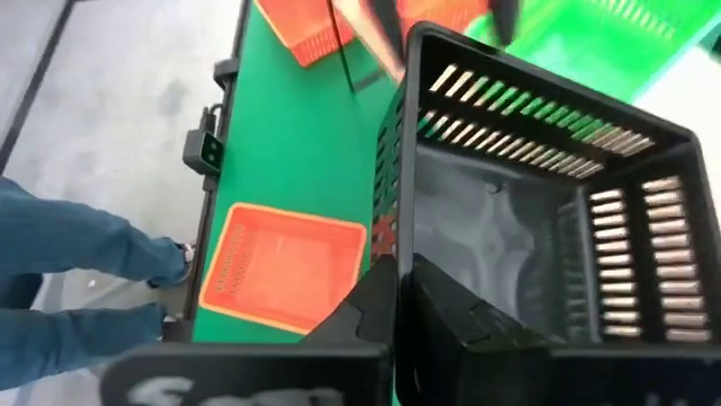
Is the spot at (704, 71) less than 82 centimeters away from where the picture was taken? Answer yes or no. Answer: Yes
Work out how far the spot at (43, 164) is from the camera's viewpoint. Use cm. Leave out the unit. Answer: 168.1
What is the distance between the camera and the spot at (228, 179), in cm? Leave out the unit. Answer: 47.7
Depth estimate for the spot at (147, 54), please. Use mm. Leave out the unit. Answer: 1825
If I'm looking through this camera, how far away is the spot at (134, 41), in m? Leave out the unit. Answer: 1.881
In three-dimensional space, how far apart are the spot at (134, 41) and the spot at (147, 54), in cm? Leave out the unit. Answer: 14.8
